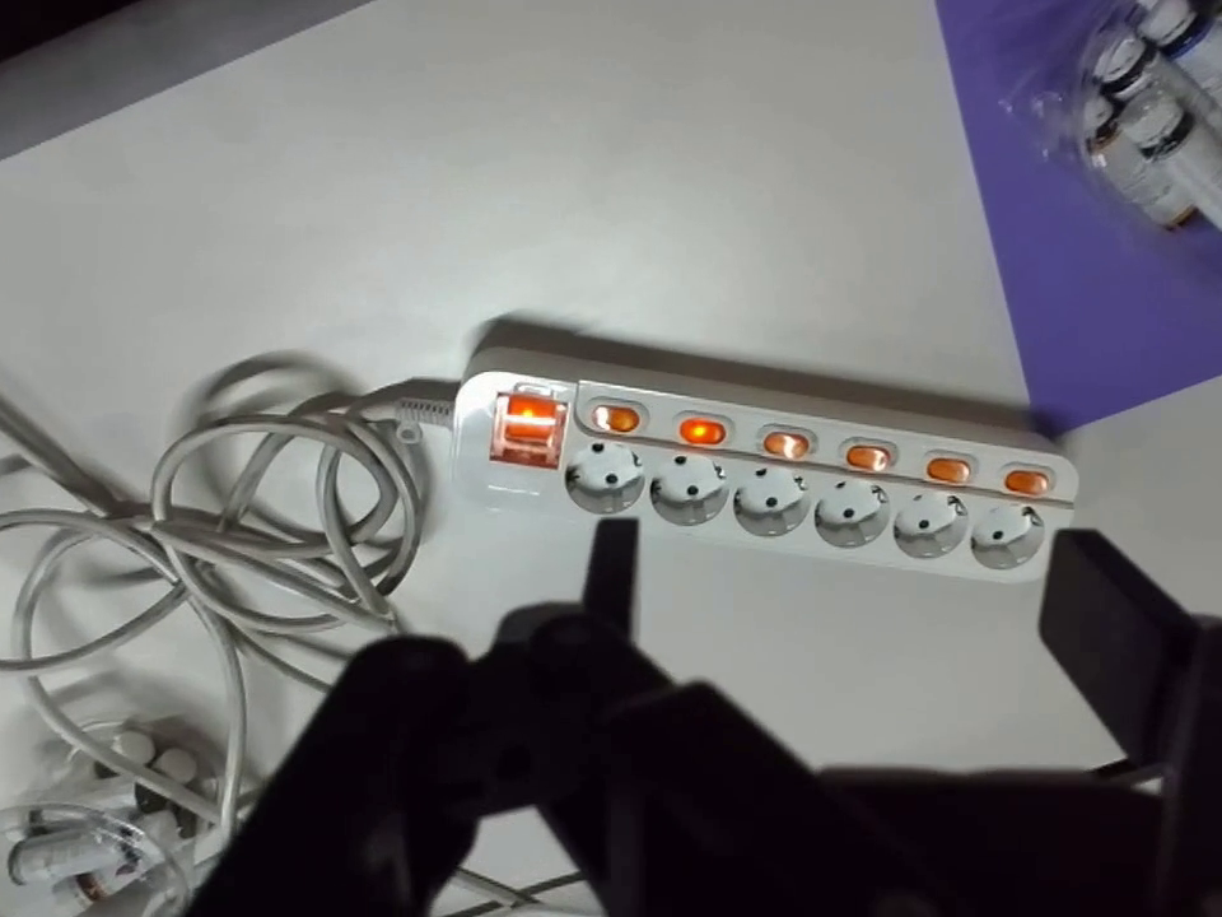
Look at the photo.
Tell me the width of the long white power strip located at (816,479) in the real world. Tell me briefly.
Answer:
Around 8.0 centimeters across.
Tell me the distance from the viewpoint to the long white power strip located at (816,479). Tell me briefly.
Answer:
Around 46.2 centimeters.
How long does the long white power strip located at (816,479) measure from end to end? Tell me briefly.
Answer:
Around 31.4 centimeters long.
